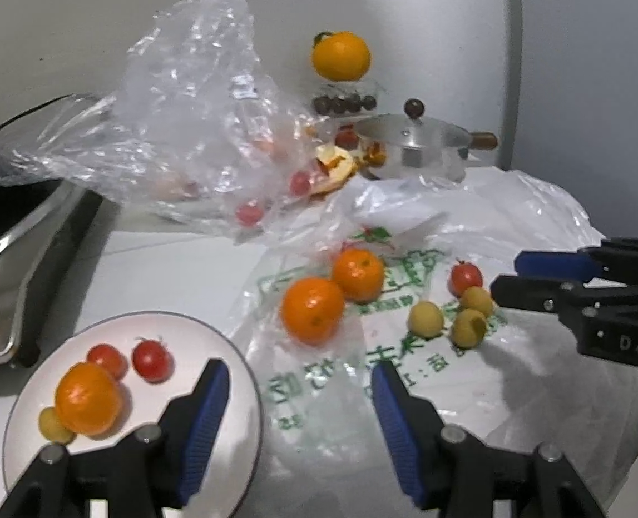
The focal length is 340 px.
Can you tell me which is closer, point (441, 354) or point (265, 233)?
point (441, 354)

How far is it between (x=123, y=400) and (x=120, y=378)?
18mm

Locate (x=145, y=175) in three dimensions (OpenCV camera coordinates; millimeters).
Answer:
(-190, -95, 335)

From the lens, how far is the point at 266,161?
335 mm

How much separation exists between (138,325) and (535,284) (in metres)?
0.248

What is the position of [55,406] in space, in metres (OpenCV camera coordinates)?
(-0.151, 0.083, 0.139)

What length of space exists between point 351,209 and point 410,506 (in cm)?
19.6

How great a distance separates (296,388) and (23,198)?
36.5 cm

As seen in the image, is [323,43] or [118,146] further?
[323,43]

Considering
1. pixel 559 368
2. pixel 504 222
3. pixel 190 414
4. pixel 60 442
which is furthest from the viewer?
pixel 504 222

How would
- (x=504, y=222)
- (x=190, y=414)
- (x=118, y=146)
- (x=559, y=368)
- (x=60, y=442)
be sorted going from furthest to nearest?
(x=118, y=146) > (x=504, y=222) > (x=559, y=368) > (x=60, y=442) > (x=190, y=414)

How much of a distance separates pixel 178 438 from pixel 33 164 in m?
0.398

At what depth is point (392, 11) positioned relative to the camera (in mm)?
564

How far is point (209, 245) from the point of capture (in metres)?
0.342

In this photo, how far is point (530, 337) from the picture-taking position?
0.221m

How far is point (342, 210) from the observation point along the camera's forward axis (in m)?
0.246

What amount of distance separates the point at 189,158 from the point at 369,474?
1.031ft

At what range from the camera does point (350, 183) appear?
242 millimetres

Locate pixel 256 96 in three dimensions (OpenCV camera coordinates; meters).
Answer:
(-0.065, -0.179, 0.339)

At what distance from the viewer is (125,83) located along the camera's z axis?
23.2 cm

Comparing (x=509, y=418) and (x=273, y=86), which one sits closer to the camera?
(x=509, y=418)

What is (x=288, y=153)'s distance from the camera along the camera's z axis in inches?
14.32

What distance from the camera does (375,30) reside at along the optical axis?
1.900ft
